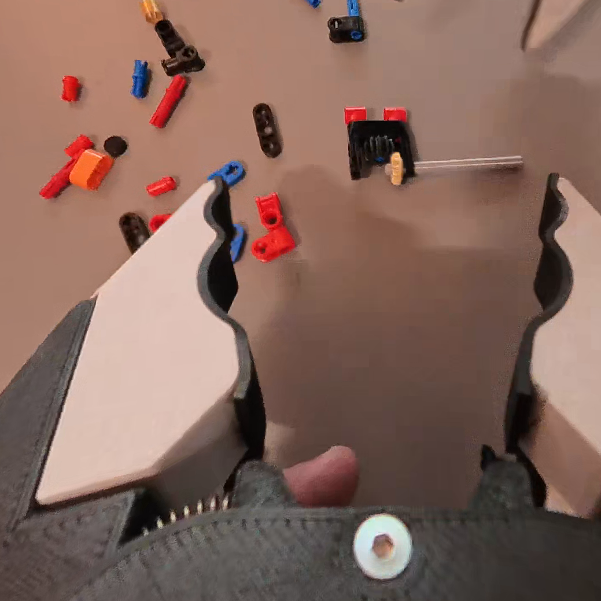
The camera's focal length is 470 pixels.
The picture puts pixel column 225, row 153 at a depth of 19.3 cm.
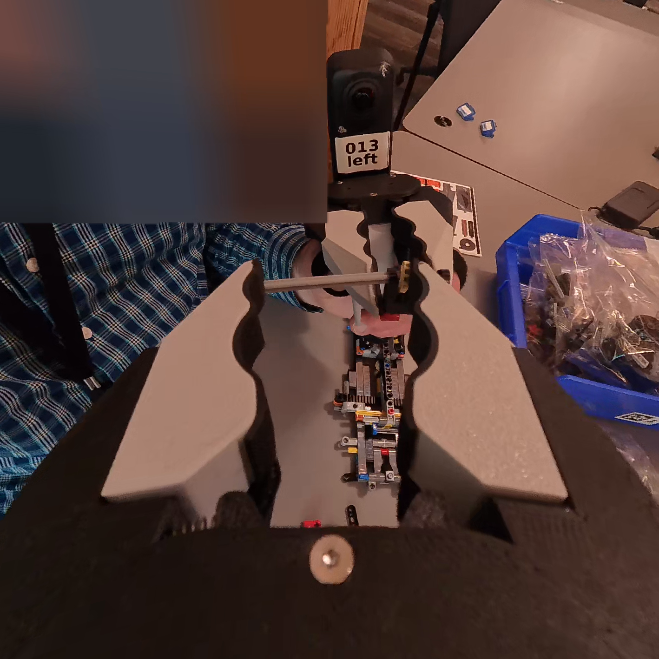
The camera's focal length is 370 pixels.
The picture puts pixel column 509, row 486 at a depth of 6.4 cm.
